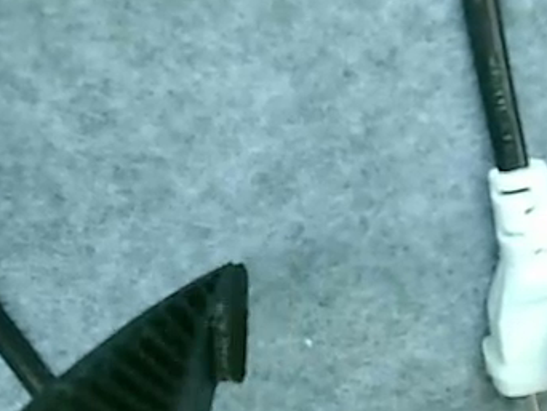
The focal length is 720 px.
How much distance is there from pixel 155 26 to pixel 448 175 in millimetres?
56

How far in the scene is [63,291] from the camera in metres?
0.139

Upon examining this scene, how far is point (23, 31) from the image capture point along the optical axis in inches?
4.64

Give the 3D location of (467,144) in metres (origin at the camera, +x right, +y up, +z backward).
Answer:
(0.033, 0.010, -0.122)

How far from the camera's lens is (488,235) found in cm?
12.9

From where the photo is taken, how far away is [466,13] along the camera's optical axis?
11.1 cm

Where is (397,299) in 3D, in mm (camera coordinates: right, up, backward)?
(23, -18, -136)

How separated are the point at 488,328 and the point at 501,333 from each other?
11mm

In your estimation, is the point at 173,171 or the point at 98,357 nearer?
the point at 98,357

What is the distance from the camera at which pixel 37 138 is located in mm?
126

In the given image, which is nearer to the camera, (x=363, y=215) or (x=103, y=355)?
(x=103, y=355)

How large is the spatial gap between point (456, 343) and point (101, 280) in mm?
68

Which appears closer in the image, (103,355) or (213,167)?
(103,355)

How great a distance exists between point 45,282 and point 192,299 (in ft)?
0.126

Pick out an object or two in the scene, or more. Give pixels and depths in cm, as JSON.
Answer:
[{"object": "white plug", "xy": [533, 293], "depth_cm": 12.3}]

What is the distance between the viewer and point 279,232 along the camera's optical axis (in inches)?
5.15

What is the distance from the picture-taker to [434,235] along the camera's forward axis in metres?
0.129

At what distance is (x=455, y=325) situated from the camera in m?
0.137
